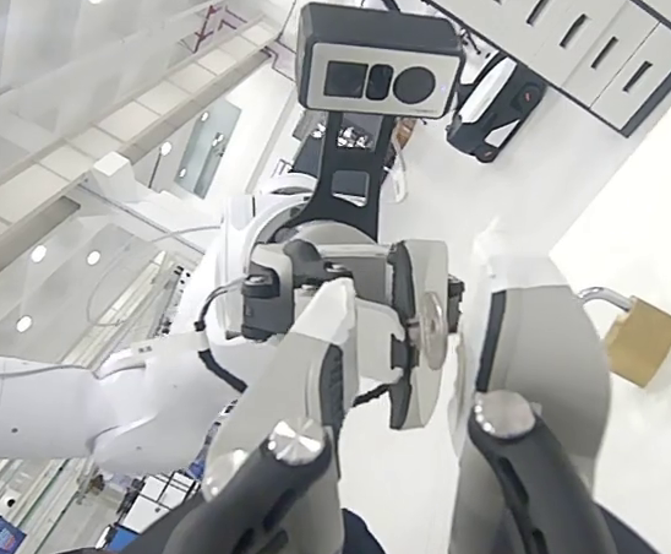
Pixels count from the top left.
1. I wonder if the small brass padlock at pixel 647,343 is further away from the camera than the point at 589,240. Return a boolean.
False
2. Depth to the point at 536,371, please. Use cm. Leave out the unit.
10.8
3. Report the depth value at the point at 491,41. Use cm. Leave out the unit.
218.4
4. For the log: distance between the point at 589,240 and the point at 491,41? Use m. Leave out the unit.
1.958
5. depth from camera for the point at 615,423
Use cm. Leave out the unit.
32.4
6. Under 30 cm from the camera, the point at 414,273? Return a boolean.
True
